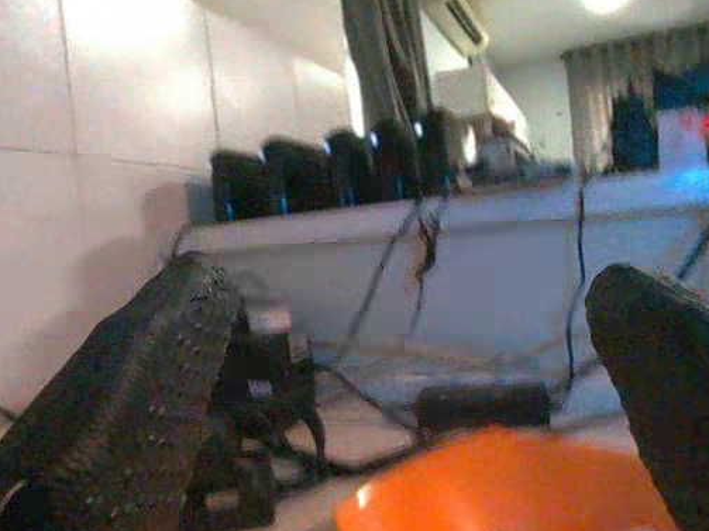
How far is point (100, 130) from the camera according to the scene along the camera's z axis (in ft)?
2.322

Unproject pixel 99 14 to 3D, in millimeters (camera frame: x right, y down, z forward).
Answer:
(-326, -321, 722)

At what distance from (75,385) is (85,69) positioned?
29.12 inches

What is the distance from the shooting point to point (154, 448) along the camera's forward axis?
7.2 centimetres

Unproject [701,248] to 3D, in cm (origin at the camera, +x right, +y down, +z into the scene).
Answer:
(28.7, -1.4, 46.3)

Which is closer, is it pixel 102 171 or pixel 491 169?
pixel 491 169

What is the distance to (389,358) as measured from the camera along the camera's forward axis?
0.664m

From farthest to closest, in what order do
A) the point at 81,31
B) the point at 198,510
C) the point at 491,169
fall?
the point at 81,31 > the point at 491,169 > the point at 198,510

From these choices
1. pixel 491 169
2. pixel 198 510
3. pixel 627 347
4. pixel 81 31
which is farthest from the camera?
pixel 81 31

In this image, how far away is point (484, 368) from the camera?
0.619 meters

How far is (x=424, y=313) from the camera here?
643 millimetres

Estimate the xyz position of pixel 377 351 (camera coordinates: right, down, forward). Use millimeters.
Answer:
(27, 101, 669)

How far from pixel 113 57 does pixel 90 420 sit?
0.787 metres

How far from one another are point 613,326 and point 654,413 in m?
0.016

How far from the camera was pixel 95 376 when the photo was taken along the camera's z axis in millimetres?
67

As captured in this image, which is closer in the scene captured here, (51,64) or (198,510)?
(198,510)

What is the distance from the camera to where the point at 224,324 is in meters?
0.097

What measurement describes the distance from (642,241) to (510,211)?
0.417 ft

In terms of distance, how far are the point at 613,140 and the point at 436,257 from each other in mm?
228

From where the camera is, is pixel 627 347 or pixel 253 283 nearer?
pixel 627 347

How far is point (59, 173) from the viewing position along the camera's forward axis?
65.2 cm

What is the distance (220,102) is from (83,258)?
0.376m

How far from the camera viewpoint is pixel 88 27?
0.704 m
